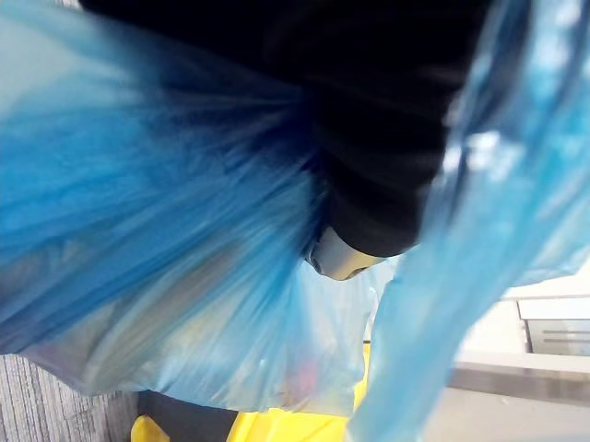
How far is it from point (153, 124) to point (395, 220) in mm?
69

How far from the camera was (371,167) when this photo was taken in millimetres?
65

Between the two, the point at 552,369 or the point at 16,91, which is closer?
the point at 16,91

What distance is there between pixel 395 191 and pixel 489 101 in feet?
0.095

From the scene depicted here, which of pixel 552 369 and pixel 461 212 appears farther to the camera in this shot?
pixel 552 369

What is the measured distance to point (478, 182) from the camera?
0.078 metres

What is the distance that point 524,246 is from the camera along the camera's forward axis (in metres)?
0.070

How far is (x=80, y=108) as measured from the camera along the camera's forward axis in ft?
0.218

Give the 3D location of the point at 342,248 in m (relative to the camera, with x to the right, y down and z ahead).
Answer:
(0.014, 0.006, 0.093)

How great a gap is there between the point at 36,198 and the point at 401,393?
127 millimetres

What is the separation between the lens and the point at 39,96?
2.45 inches

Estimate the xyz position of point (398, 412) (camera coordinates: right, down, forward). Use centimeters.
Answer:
(3.6, 6.7, 10.4)

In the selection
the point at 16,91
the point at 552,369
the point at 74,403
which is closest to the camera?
the point at 16,91

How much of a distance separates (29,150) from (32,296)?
4.3 centimetres

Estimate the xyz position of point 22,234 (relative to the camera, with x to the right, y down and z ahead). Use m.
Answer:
(-0.073, 0.001, 0.073)

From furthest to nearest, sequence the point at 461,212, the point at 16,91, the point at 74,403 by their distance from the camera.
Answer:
the point at 74,403 → the point at 461,212 → the point at 16,91

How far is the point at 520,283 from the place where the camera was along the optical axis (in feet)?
0.244

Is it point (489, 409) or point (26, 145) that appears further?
point (489, 409)

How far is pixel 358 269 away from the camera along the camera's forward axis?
3.88 inches

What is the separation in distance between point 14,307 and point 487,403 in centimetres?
54.0

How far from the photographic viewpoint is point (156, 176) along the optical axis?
3.14 inches

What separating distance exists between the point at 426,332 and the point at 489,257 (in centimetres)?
3.0

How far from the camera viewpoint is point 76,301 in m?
0.086
